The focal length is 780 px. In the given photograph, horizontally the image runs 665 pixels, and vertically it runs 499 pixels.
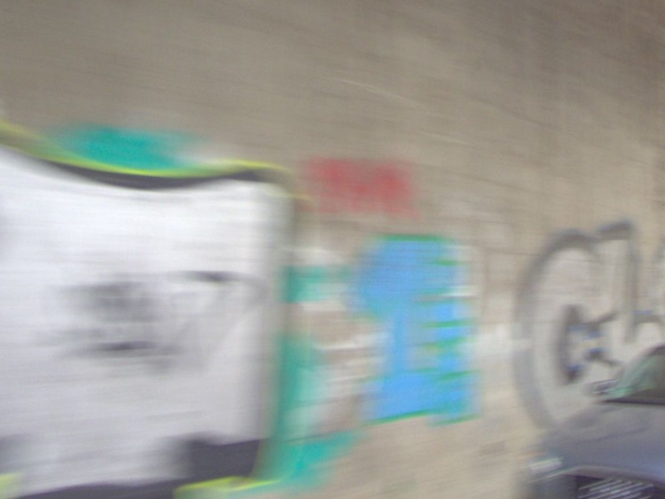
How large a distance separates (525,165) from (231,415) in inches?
130

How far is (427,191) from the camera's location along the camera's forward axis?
524cm

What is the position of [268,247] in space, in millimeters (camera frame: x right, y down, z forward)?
(-332, -9, 4219)

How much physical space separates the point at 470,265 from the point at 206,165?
2307 millimetres

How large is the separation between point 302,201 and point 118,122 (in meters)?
1.16

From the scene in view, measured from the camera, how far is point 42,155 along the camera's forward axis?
3.39 meters

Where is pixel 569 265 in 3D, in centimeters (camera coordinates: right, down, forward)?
(204, 13, 659)

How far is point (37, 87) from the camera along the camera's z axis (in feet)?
11.2

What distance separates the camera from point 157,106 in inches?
150

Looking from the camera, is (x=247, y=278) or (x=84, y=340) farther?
(x=247, y=278)

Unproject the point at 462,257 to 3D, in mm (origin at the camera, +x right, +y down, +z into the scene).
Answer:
(926, 58, 5499)

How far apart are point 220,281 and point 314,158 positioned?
96 centimetres

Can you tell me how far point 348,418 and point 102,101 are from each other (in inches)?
86.1

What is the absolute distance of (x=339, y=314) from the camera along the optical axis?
15.1 feet

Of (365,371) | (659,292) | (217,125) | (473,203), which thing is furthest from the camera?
(659,292)

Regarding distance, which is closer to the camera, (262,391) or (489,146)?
(262,391)

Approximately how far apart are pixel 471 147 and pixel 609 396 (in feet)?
6.47

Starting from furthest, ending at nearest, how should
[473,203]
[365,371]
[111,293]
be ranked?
[473,203], [365,371], [111,293]

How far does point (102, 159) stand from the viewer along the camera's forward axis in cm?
358

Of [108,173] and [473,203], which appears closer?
[108,173]

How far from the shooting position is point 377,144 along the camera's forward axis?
4.91m

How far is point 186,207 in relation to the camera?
12.8ft

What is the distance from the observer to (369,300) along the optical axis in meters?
4.77
